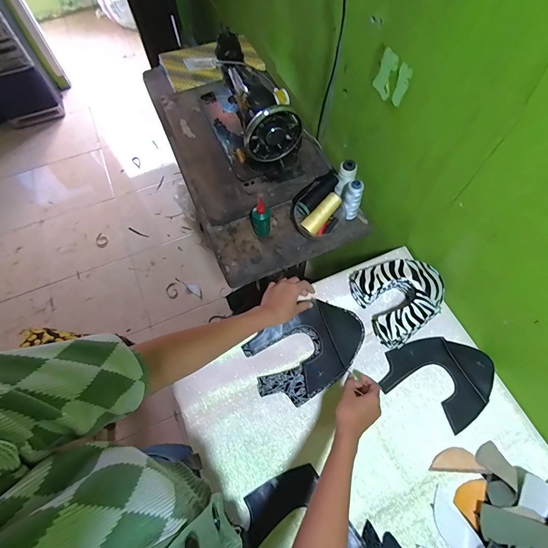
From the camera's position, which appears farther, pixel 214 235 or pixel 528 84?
pixel 214 235

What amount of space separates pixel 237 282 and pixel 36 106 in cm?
205.1

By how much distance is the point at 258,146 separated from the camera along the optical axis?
29.14 inches

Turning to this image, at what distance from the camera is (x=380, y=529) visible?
551 millimetres

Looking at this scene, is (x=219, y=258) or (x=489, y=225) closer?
(x=489, y=225)

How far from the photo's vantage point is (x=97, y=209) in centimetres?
176.9

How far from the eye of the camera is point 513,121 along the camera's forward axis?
445mm

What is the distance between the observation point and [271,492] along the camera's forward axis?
1.883ft

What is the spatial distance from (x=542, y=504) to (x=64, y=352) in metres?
0.74

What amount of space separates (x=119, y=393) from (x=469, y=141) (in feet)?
1.99

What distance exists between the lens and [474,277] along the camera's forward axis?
62.3 centimetres

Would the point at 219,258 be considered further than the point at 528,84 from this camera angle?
Yes

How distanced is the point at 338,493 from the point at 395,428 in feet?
0.84

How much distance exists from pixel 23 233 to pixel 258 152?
4.949ft

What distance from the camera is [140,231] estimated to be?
5.632 feet

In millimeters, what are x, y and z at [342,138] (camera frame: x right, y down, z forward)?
(185, -366, 882)

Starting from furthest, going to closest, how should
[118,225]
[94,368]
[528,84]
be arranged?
[118,225], [528,84], [94,368]

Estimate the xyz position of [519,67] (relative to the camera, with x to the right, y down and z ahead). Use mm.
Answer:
(312, -263, 416)

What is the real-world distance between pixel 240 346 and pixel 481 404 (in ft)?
1.58

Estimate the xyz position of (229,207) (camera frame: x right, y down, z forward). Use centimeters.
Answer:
(-11.4, -16.9, 83.2)

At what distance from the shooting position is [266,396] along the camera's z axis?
0.65m

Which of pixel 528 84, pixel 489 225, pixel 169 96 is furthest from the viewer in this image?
pixel 169 96

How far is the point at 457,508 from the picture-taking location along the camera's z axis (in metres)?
0.56
